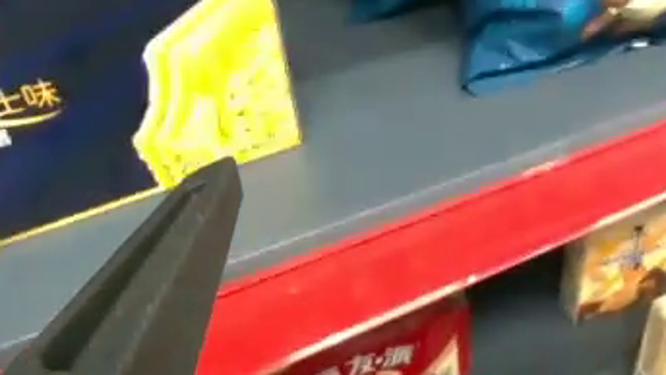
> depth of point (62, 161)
29.4cm.
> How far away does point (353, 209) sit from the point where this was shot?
28.8cm.
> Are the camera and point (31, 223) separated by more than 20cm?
Yep.
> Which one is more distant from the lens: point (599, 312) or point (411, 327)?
Point (599, 312).
